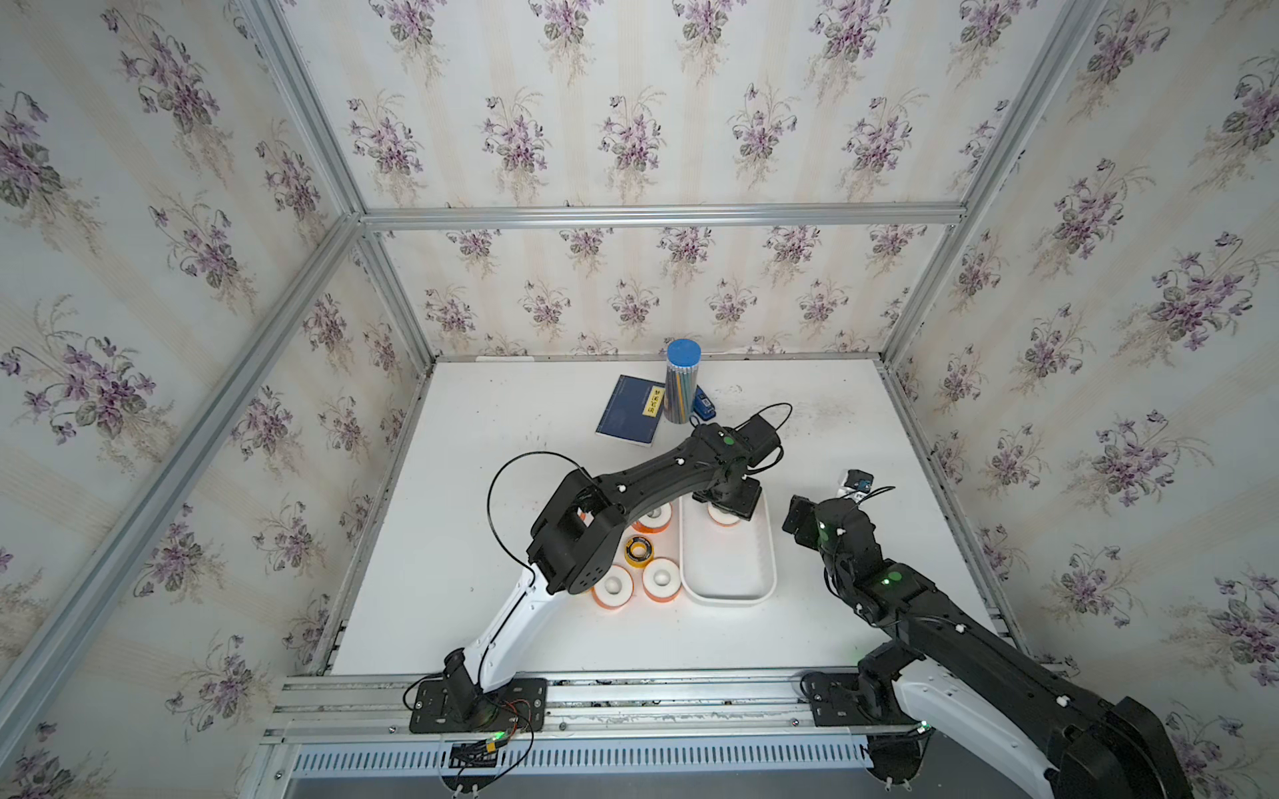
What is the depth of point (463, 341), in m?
1.23
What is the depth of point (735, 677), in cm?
78.3
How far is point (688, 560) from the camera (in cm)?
90.0
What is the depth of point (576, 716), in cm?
74.5
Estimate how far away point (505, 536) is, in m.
0.53
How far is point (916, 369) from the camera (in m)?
1.19
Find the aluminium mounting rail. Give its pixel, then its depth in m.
(710, 707), 0.755 m
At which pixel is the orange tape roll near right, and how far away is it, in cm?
(661, 575), 87.5 cm
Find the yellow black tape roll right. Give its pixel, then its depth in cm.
(639, 552), 89.9 cm
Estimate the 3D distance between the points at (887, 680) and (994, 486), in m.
0.52
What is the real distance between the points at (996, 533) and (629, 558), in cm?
70.6
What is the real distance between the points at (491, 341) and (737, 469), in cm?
78.9
